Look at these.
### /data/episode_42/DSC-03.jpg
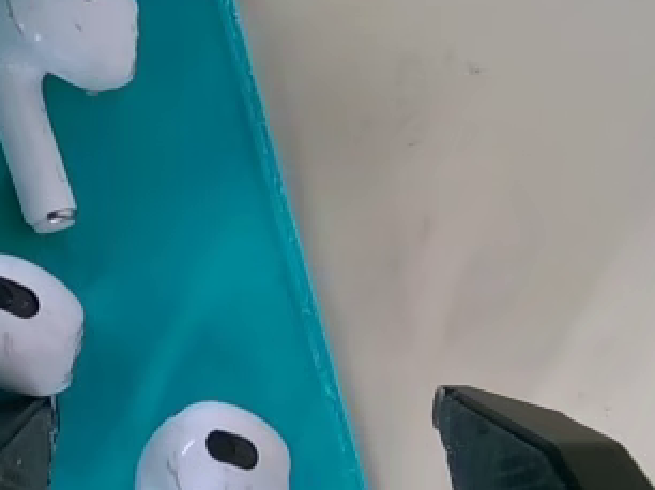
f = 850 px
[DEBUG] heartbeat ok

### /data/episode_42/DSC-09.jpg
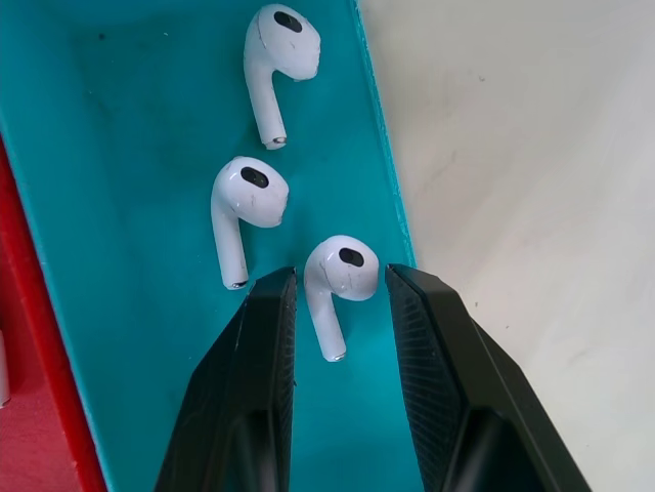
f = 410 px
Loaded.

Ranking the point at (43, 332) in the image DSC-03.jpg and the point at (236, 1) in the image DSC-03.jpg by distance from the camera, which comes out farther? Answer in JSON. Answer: {"estimate": "point at (236, 1) in the image DSC-03.jpg"}
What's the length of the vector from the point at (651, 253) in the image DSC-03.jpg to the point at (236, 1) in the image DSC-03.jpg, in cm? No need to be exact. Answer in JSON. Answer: {"estimate_cm": 7}
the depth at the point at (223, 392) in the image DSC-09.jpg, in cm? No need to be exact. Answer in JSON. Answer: {"estimate_cm": 6}
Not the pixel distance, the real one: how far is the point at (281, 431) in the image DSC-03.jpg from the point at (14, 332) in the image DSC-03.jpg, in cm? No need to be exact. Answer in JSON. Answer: {"estimate_cm": 4}
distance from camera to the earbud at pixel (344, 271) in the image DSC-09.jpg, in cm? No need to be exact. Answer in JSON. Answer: {"estimate_cm": 10}
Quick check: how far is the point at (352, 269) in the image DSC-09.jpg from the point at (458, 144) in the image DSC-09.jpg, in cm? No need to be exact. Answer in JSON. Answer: {"estimate_cm": 5}
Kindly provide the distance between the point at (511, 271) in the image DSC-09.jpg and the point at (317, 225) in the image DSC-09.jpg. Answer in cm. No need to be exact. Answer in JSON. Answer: {"estimate_cm": 6}
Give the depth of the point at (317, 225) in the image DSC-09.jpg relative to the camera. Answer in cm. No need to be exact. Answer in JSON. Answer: {"estimate_cm": 12}
